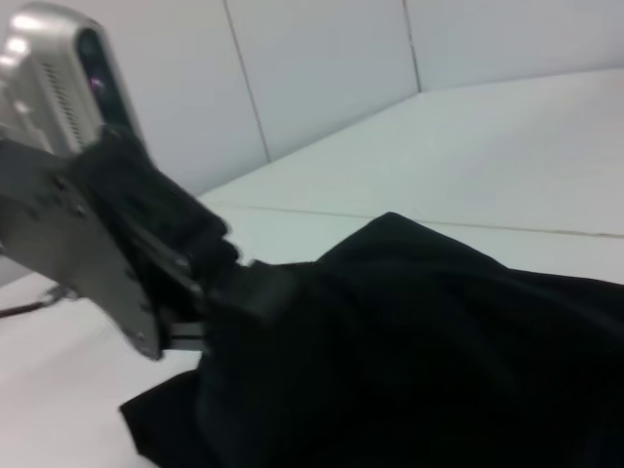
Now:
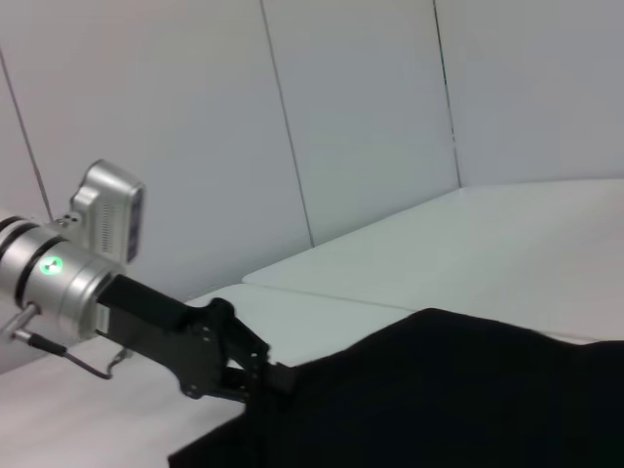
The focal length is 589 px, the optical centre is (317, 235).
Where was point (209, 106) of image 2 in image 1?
[143, 13]
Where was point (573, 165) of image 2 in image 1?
[532, 60]
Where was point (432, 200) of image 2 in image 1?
[391, 106]
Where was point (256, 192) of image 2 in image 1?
[204, 106]
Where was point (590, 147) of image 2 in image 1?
[549, 40]
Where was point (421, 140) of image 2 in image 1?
[377, 42]
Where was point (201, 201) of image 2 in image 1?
[145, 118]
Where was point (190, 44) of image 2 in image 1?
out of view
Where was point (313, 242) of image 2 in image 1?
[269, 157]
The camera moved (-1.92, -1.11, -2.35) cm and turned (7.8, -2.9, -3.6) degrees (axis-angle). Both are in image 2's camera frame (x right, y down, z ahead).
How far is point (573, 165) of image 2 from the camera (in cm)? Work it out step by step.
Match in image 1: (532, 60)
Lens distortion: small
Corrected for the turn = (532, 60) rotated by (-7.8, 2.9, 3.6) degrees = (568, 156)
Parallax in y = 156 − 165 = -9 px, too small to triangulate
Depth by eye ≈ 107.6 cm
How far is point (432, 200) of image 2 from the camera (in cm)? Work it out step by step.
Match in image 1: (391, 106)
Lens distortion: small
Corrected for the turn = (391, 106) rotated by (-7.8, 2.9, 3.6) degrees = (425, 193)
Parallax in x = 425 − 432 = -7 px, too small to triangulate
Depth by eye ≈ 121.3 cm
